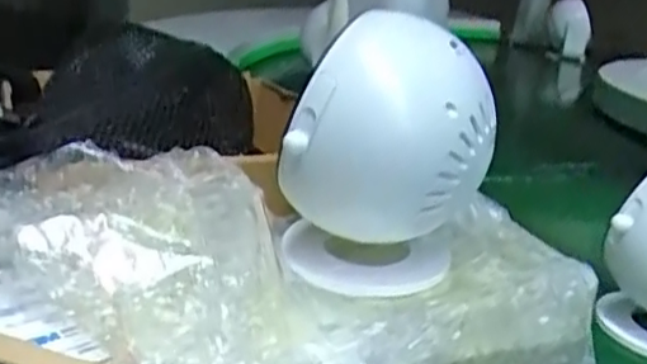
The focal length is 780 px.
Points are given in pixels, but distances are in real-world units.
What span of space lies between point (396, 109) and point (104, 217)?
0.136 metres

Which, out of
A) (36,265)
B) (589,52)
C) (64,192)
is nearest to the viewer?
(36,265)

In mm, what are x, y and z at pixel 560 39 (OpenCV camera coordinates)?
(543, -326, 1809)

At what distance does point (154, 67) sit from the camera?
41.2 cm

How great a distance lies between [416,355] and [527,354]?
59 millimetres

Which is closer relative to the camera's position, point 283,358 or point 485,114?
point 283,358

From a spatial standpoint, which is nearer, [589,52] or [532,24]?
[589,52]

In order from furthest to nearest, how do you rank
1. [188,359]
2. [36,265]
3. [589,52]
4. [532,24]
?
1. [532,24]
2. [589,52]
3. [36,265]
4. [188,359]

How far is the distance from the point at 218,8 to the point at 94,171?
3.006 feet

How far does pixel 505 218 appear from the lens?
16.92 inches

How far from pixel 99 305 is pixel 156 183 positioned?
7.3 cm

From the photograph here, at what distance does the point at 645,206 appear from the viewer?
42.9 cm

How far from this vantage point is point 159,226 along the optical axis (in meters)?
0.342

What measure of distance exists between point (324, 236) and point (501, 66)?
5.540ft

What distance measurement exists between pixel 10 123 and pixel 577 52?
155.1 centimetres

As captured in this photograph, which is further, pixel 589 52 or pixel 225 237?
pixel 589 52

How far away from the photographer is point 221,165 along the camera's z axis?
0.385 meters

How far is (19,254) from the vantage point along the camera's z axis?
0.324m

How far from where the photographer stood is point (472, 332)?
0.331 meters

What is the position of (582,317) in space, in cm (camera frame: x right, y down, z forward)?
(11.6, 6.1, 35.0)

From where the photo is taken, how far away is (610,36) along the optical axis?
167.6 cm

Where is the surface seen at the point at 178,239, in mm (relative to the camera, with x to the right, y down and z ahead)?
(-63, 25, 341)

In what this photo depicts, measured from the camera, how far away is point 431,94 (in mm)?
335
